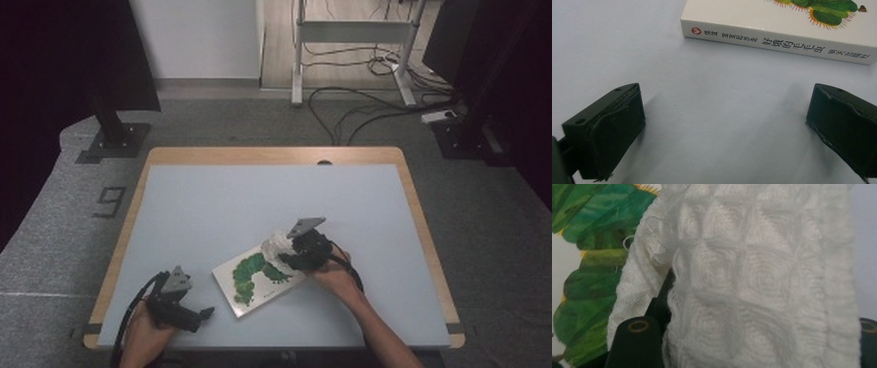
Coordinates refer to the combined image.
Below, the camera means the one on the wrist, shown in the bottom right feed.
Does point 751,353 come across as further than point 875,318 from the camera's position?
No

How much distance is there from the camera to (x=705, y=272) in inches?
2.76

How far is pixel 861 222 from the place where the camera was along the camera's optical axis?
15.0cm

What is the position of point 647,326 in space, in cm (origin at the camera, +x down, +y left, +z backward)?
(1.5, 2.0, -7.7)

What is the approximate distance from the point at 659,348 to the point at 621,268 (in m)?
0.06

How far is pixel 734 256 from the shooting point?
69 millimetres

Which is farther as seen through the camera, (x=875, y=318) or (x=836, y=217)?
(x=875, y=318)

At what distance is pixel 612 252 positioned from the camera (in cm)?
12.1

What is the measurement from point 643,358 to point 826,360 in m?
0.04

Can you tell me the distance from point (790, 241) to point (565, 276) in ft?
0.33

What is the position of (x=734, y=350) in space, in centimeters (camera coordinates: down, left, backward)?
(1.8, -0.5, -6.4)

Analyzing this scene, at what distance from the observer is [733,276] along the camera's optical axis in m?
0.07

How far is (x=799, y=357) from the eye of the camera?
0.06m

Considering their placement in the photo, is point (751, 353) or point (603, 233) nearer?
point (751, 353)

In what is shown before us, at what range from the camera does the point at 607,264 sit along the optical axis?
0.387ft

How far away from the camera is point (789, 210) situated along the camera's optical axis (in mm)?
75

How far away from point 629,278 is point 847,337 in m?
0.07
